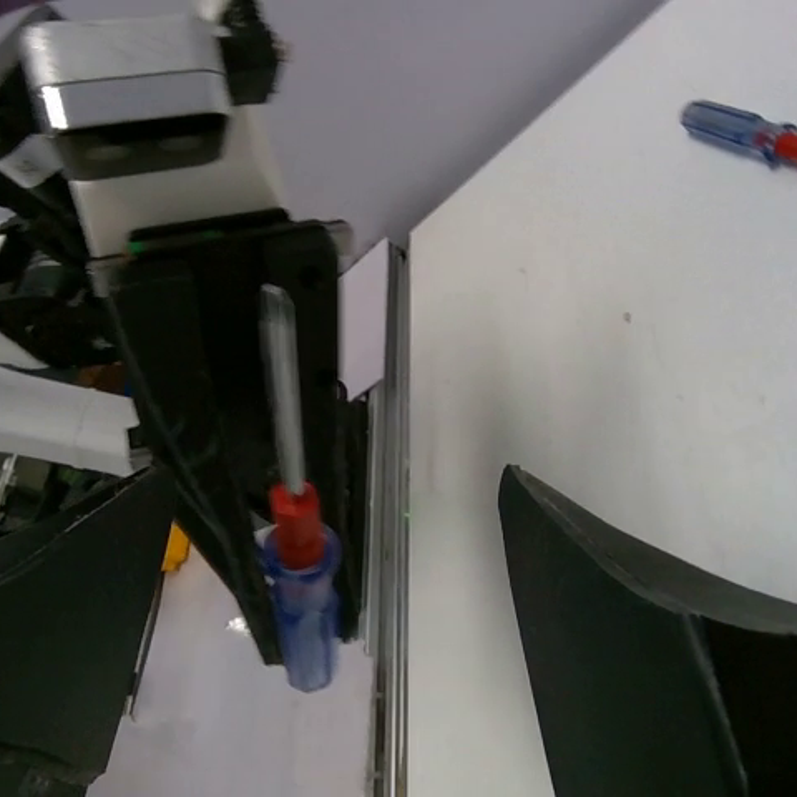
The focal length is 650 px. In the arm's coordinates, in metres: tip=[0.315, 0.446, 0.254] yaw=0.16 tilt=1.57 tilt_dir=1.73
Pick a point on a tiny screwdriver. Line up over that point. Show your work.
Tiny screwdriver: pixel (734, 128)
Spot straight below the gripper: (791, 677)
Gap right in the picture ≈ 0.092 m, ignoring height (the point only appears left of the landing spot because of the viewpoint)
Gap up in the picture ≈ 0.273 m
Picture right, in the arm's axes = (cos(yaw), sin(yaw)) = (cos(0.16), sin(0.16)) = (0.987, 0.159)
Picture up, in the arm's axes = (-sin(yaw), cos(yaw)) = (-0.159, 0.987)
Move = gap right * picture right + gap up * picture up = 0.092 * (0.987, 0.159) + 0.273 * (-0.159, 0.987) = (0.047, 0.284) m
Target = tip + move = (0.315, 0.446) + (0.047, 0.284) = (0.362, 0.730) m
Distance to move = sqrt(0.047^2 + 0.284^2) = 0.288 m
Already lined up (within 0.02 m)? 0.288 >= 0.02, so no
